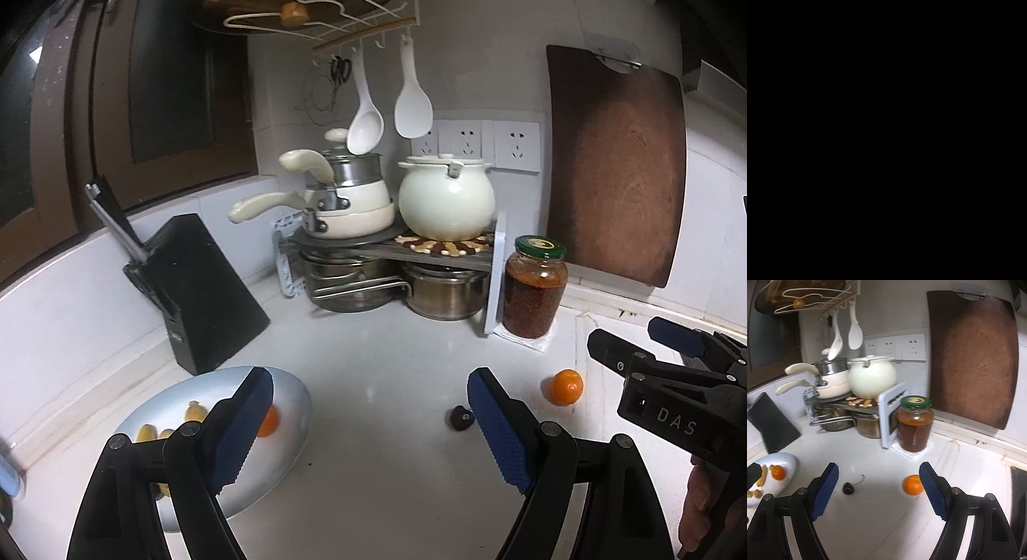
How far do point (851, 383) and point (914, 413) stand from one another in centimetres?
21.3

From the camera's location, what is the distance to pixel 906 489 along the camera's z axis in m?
0.25

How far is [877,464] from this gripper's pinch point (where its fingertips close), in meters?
0.23

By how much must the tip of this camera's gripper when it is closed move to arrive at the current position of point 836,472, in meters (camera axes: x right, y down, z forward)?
(-0.037, 0.002, -0.023)

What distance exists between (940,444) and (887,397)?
0.23 m

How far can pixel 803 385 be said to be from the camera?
394mm

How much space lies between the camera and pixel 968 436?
0.39 meters

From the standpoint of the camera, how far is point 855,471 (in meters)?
0.32

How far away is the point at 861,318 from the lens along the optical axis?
0.43 m

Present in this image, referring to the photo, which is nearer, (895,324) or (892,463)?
(892,463)

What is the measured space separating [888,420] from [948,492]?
28.8 cm

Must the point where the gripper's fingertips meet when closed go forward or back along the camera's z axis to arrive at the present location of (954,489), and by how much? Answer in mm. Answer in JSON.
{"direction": "back", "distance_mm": 56}

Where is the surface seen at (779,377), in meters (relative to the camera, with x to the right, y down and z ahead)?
(-0.506, -0.216, 0.455)

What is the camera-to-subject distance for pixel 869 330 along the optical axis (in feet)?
1.46

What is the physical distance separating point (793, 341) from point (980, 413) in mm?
830

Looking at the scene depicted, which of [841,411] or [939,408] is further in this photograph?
[841,411]

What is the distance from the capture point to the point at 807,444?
0.43 metres

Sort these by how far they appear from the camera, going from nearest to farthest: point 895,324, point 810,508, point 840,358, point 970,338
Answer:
point 810,508 < point 970,338 < point 895,324 < point 840,358

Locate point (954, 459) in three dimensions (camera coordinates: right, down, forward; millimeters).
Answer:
(195, 112, 335)

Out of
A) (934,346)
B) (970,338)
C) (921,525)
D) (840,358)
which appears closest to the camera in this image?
(921,525)

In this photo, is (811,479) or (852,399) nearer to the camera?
(811,479)

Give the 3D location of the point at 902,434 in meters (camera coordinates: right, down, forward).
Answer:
(0.043, 0.039, 0.363)

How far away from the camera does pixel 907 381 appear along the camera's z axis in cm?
45.6

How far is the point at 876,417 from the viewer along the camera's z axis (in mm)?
400

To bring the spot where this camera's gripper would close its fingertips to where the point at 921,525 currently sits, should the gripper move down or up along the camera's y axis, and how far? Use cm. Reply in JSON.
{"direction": "down", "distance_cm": 15.4}

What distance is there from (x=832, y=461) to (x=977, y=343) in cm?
52.8

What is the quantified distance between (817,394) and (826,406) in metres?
0.06
